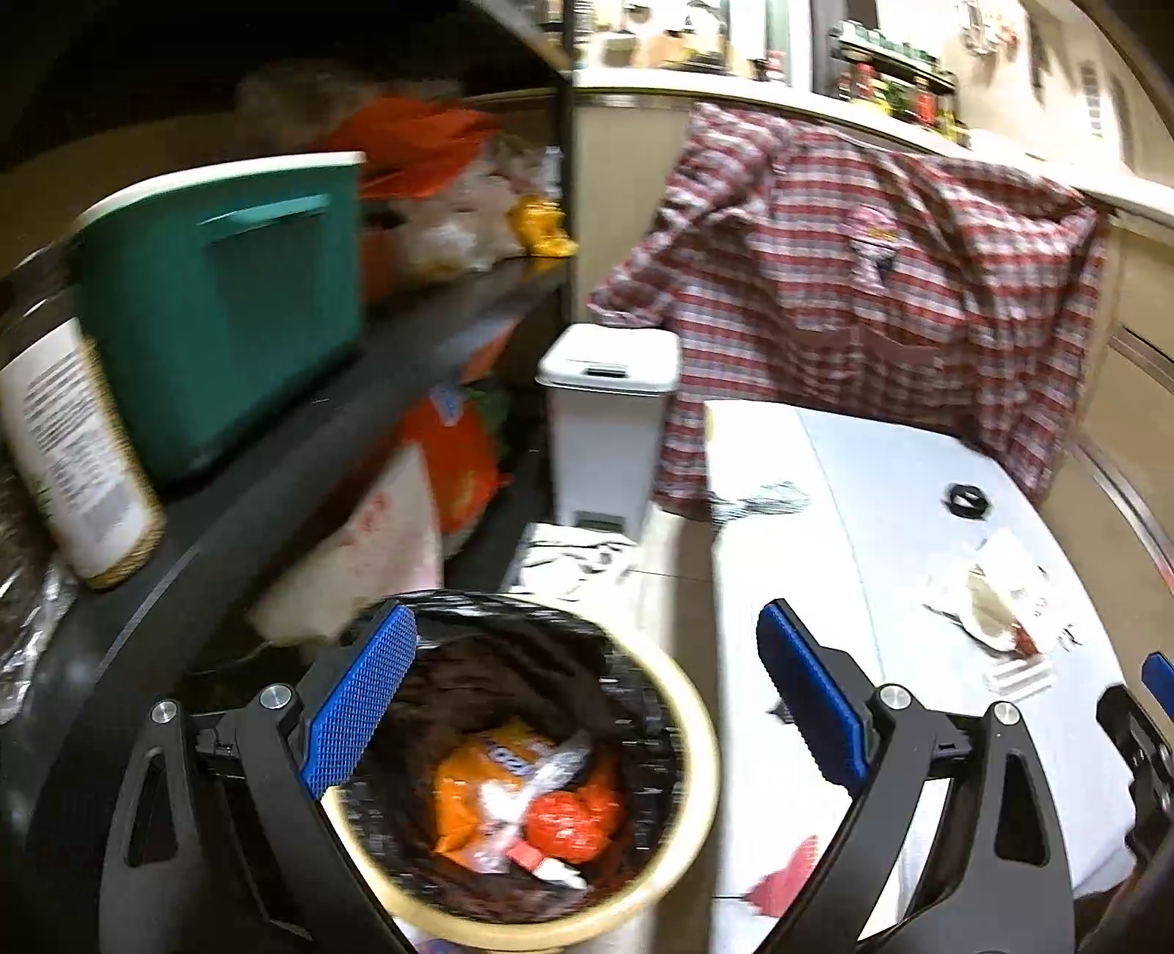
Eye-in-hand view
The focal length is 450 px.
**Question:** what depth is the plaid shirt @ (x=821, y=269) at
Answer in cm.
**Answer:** It's 65.4 centimeters away.

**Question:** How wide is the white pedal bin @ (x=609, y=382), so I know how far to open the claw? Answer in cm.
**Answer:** 17.1 centimeters

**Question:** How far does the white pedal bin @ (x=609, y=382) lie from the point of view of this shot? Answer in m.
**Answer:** 0.602 meters, roughly.

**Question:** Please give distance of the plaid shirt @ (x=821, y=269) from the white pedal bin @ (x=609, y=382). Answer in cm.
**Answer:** Approximately 44.8 centimeters.

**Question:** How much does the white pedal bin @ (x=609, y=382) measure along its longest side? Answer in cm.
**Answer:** Somewhere around 34.7 centimeters.

